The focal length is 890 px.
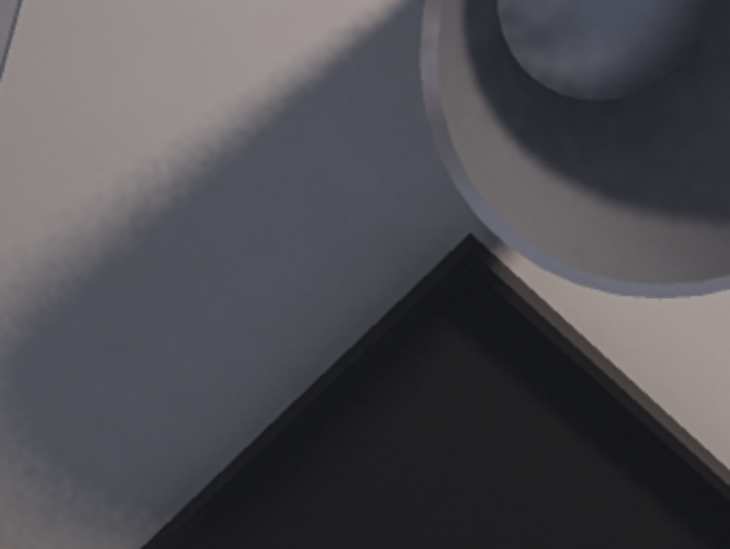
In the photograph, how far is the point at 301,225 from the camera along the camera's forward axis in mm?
281

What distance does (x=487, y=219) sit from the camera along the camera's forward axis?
16.6 cm

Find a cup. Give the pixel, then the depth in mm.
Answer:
(692,27), 241 mm

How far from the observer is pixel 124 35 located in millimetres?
263

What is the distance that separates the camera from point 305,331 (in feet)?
0.971
